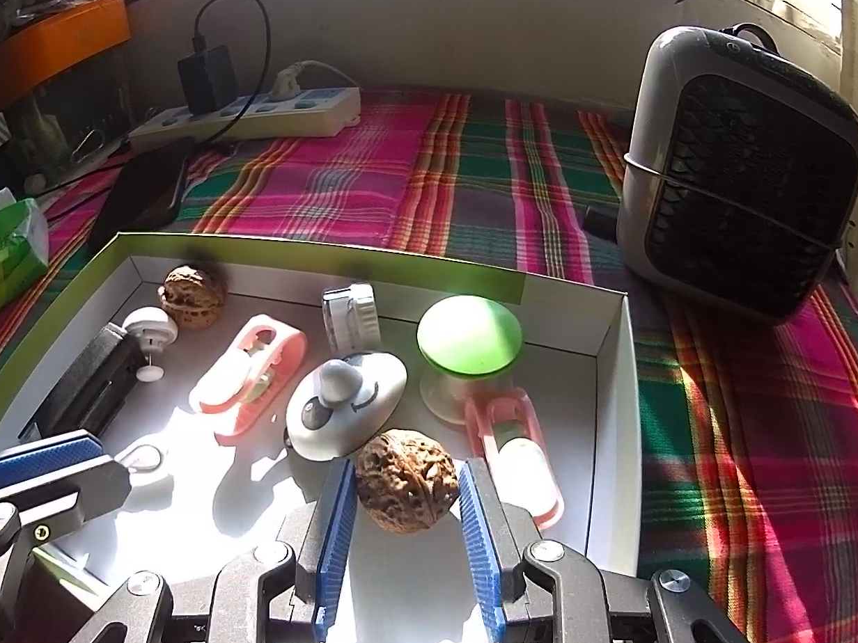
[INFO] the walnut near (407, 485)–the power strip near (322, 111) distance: 32 centimetres
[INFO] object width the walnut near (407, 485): 3 centimetres
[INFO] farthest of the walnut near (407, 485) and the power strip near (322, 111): The power strip
